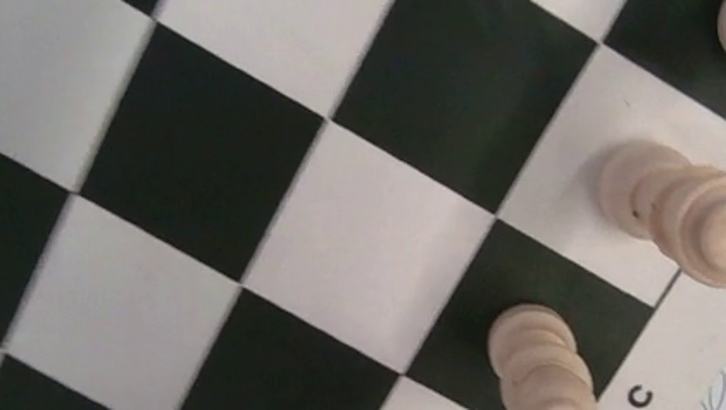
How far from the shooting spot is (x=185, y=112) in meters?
0.146

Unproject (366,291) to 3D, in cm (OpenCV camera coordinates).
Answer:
(0.1, 1.7, 14.8)

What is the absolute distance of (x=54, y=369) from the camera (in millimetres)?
156

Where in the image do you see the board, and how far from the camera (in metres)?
(190, 143), 0.147 metres

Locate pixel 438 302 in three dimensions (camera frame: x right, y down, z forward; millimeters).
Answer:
(15, 20, 147)

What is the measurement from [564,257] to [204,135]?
7.4 cm

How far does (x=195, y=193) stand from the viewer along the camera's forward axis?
0.486ft

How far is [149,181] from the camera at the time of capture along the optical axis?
0.149m

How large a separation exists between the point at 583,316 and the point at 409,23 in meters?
0.066

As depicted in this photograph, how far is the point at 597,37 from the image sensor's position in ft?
0.451

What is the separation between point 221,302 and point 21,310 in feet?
0.135

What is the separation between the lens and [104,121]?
14.8 centimetres

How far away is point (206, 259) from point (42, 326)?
3.7 centimetres

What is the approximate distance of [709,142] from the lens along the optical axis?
0.138 m

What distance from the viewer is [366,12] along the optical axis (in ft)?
0.461
